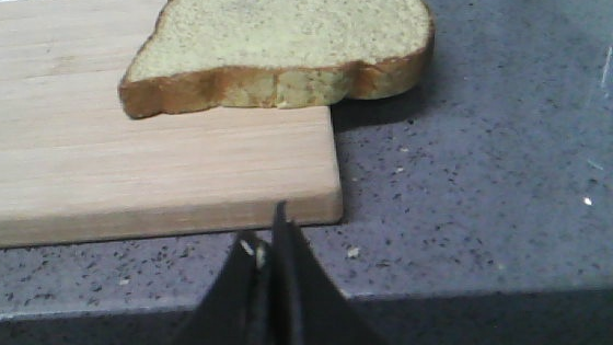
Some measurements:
How far does the hand have to reach forward to get level with the cutting board near (30, 156), in cm? No need to be exact. Number only. Answer: 11
Compute the distance along the gripper's forward axis from the finger tips to the bread near (298, 42). Answer in cm. No need to be exact. Number only. Answer: 15
Is the bread near (298, 42) found on the right side of the jaws from the camera's view? Yes or no? Answer: yes
Should the jaws be shifted right to match up with the cutting board near (30, 156)? Yes or no? Answer: no
